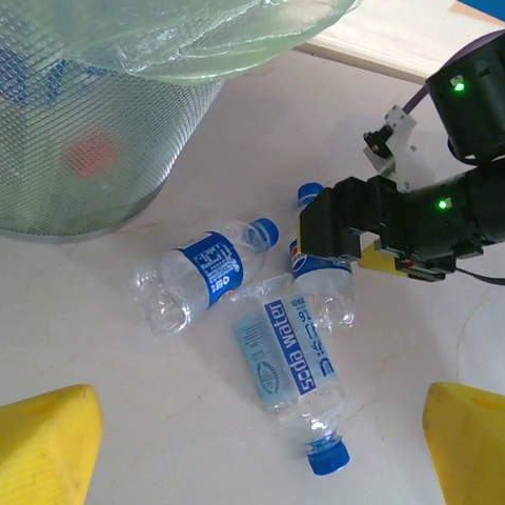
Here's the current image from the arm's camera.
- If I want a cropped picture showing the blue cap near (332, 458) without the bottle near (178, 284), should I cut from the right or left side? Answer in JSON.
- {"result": "left"}
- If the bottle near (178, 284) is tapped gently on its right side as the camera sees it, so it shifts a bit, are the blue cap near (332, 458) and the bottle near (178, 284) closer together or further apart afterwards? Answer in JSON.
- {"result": "further apart"}
